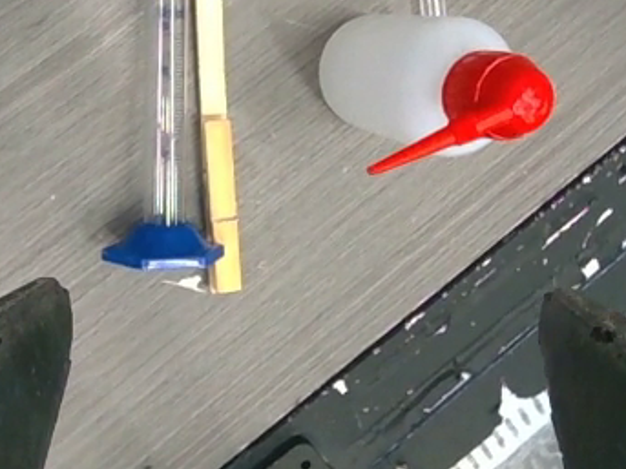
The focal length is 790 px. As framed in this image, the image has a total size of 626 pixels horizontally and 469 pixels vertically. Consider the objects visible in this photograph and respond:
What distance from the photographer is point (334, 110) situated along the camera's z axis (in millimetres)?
403

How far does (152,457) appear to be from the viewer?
43.3 cm

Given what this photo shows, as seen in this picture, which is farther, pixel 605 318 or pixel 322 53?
pixel 322 53

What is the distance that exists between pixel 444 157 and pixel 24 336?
13.67 inches

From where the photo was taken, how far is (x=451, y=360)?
1.588ft

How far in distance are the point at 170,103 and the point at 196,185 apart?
4.4 centimetres

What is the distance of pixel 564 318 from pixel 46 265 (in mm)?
306

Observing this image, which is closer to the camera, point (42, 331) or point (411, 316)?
point (42, 331)

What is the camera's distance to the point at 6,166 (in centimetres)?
36.7

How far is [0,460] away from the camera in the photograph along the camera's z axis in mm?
116

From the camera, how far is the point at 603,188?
0.489 m

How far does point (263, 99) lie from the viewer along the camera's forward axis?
400 millimetres

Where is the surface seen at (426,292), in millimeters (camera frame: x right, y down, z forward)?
(66, 34, 465)

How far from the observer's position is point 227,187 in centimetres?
38.9

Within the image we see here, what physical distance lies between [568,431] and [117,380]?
0.321 m

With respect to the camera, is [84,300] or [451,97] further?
[84,300]

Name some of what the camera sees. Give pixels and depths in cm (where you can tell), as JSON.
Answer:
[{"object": "wooden stick", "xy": [210, 103], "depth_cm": 38.3}, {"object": "long clear tube", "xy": [168, 64]}, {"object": "red-nozzled squeeze bottle", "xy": [407, 73], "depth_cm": 32.0}]

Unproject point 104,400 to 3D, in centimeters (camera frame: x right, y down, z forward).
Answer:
(-10.8, 8.6, 41.5)
